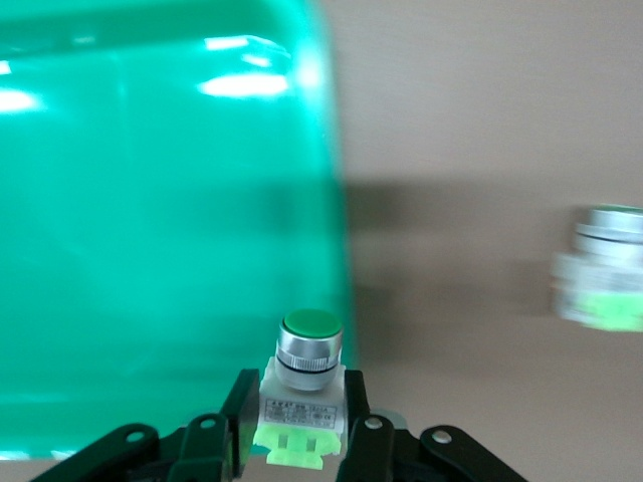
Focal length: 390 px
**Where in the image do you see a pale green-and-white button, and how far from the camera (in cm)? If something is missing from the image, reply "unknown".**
x=301, y=397, 15.0 centimeters

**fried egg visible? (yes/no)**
No

